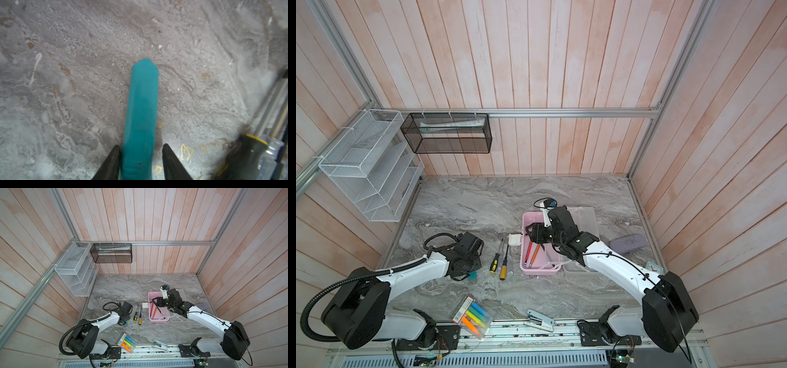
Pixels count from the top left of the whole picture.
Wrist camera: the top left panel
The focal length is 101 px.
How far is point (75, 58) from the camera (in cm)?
9.1
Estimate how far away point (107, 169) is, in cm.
6.7
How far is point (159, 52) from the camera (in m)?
0.10
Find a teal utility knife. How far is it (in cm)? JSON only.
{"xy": [142, 101], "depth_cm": 8.5}
